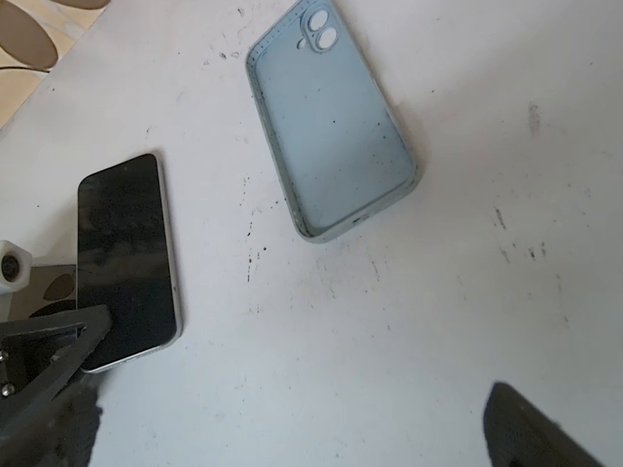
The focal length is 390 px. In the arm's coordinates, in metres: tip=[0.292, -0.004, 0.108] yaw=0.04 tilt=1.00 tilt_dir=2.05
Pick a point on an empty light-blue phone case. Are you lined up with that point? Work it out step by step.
Empty light-blue phone case: at (333, 118)
Where the gripper would land, going straight down: (410, 386)
Gap right in the picture ≈ -0.028 m
Gap up in the picture ≈ 0.136 m
Picture right, in the arm's axes = (cos(yaw), sin(yaw)) = (cos(0.04), sin(0.04)) = (0.999, 0.040)
Picture up, in the arm's axes = (-sin(yaw), cos(yaw)) = (-0.040, 0.999)
Move = gap right * picture right + gap up * picture up = -0.028 * (0.999, 0.040) + 0.136 * (-0.040, 0.999) = (-0.033, 0.135) m
New position = tip + move = (0.292, -0.004) + (-0.033, 0.135) = (0.259, 0.131) m
Length of the move = sqrt((-0.033)^2 + 0.135^2) = 0.139 m
Lined up (within 0.02 m)? 0.139 >= 0.02, so no
